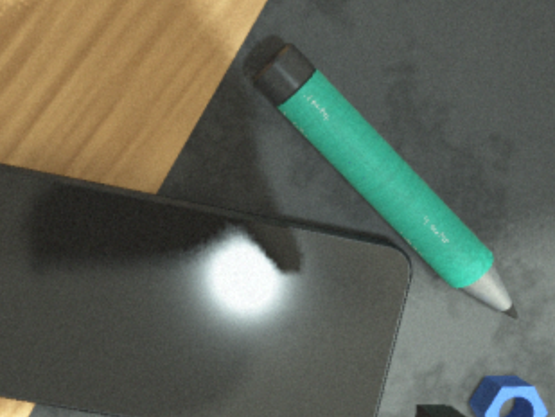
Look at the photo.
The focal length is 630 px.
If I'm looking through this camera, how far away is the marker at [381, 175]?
Approximately 20.6 cm
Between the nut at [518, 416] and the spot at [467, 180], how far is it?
Approximately 8.5 cm
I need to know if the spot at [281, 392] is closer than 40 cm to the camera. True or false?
True
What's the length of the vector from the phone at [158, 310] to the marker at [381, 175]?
Approximately 8.2 cm
